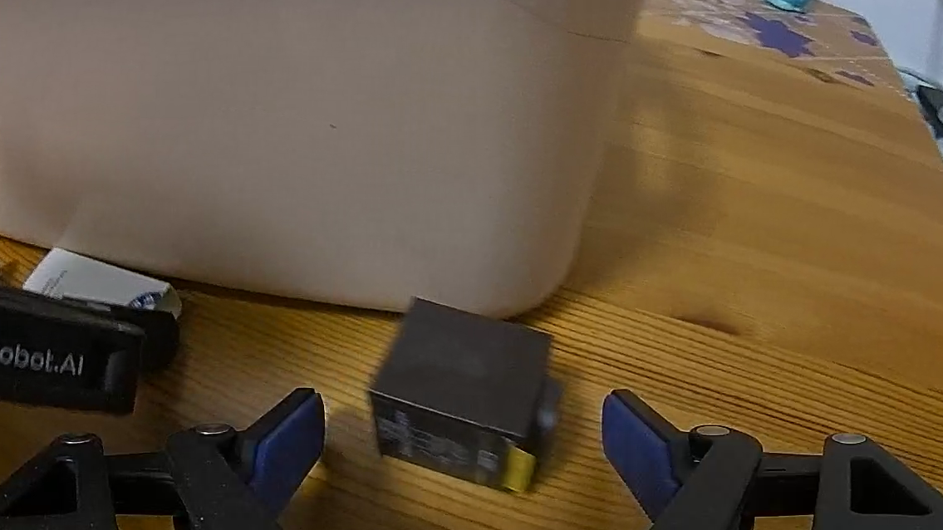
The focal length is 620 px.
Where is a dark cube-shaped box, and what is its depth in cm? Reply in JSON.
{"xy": [464, 390], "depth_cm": 12.9}
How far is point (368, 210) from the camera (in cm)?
15.4
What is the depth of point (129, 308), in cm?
16.8
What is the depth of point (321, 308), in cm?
20.2
